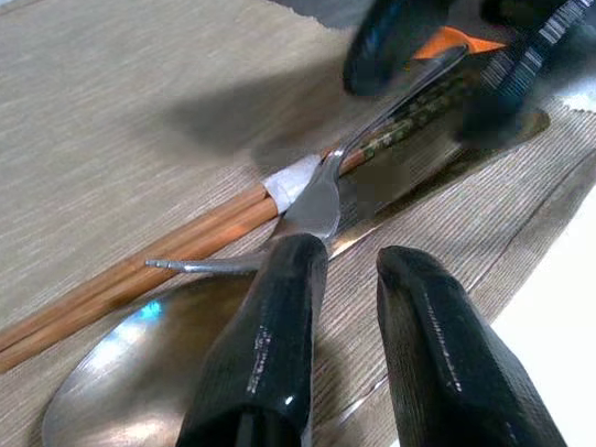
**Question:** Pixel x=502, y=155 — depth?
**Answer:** I'd say 16.8 cm.

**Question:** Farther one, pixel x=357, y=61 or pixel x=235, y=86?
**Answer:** I think pixel x=235, y=86.

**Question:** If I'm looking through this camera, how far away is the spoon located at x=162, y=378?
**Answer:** About 11.8 cm from the camera.

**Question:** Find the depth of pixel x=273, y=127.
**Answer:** About 19.1 cm.

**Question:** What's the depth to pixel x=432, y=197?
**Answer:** 15.6 cm, roughly.

